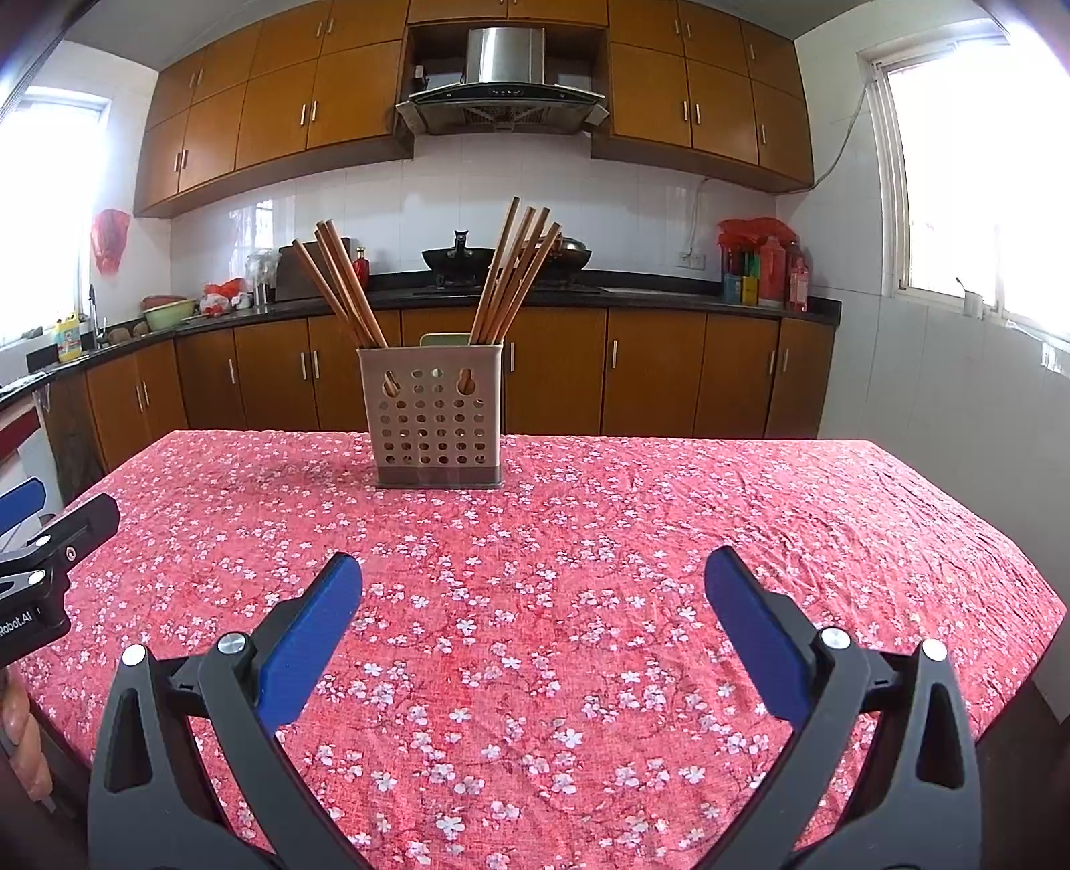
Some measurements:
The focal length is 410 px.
Operator: Looking through the camera, how would the perforated beige utensil holder located at [433, 403] have to move, left/right, up/down and forward/back, to end up at the red flowered cloth located at [536, 690]?
A. left by 9.4 cm, then down by 16.9 cm, then back by 17.5 cm
B. right by 9.4 cm, then up by 16.9 cm, then back by 17.5 cm
C. left by 9.4 cm, then up by 16.9 cm, then back by 17.5 cm
D. right by 9.4 cm, then down by 16.9 cm, then back by 17.5 cm
Robot: D. right by 9.4 cm, then down by 16.9 cm, then back by 17.5 cm
Operator: Is the perforated beige utensil holder located at [433, 403] narrow enough to fit in the gripper, which opens to 25 cm?
A. Yes
B. No
Robot: A. Yes
